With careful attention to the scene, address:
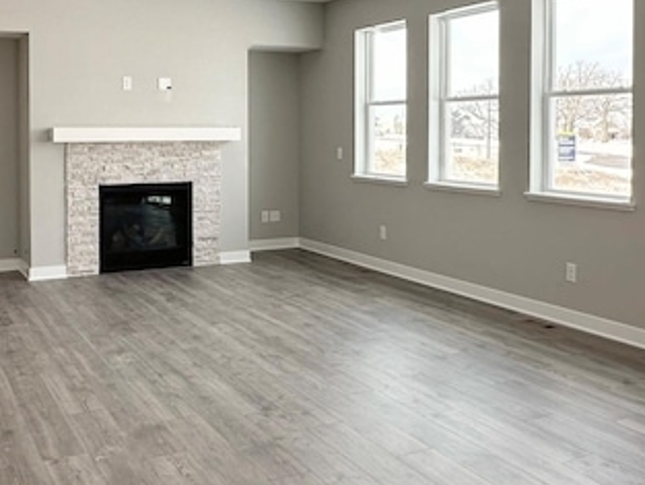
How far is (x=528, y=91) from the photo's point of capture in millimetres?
5433

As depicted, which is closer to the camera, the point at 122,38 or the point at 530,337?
the point at 530,337

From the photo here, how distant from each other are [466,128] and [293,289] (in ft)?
6.35

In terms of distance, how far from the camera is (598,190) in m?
5.16

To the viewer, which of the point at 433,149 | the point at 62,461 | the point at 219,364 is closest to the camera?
the point at 62,461

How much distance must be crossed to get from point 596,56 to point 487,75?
1.09 metres

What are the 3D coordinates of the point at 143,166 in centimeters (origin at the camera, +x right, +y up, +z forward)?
(-168, 72, 710)

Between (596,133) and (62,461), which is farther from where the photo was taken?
(596,133)

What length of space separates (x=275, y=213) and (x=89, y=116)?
7.99ft

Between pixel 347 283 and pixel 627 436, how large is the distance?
3404 mm

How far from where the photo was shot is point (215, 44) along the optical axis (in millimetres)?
7333

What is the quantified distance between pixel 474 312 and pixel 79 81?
396 cm

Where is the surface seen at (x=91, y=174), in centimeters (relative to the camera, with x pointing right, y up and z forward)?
(-209, 62, 687)

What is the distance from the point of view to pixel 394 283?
668 cm

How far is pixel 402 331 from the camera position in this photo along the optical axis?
5.14 meters

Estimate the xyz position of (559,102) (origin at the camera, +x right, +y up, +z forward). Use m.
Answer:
(1.65, 0.99, 5.38)

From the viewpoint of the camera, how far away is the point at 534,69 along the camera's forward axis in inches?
212

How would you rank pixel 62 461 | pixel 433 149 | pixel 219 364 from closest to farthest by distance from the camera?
pixel 62 461 → pixel 219 364 → pixel 433 149

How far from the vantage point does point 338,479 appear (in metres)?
3.04

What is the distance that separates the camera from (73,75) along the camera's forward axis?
6.71 meters

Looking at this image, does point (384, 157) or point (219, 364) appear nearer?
point (219, 364)

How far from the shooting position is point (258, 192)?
8354 mm

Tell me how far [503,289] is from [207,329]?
2207mm
